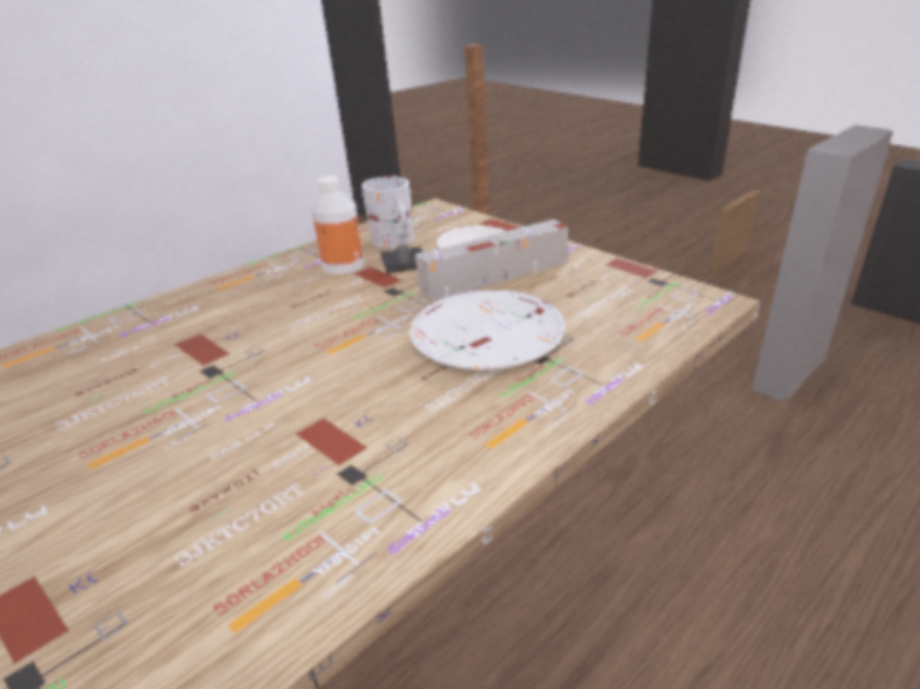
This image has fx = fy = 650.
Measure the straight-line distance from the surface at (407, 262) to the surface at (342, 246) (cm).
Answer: about 10 cm
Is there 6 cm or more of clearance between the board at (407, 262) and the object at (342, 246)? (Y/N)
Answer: N
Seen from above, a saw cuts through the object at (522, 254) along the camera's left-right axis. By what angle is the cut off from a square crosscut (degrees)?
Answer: about 64 deg
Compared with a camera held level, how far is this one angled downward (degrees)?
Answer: about 31 deg
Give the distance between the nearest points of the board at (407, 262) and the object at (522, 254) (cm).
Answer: about 7 cm
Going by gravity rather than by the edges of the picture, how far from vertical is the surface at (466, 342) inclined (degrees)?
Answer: about 90 deg
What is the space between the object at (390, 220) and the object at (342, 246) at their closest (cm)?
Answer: about 5 cm
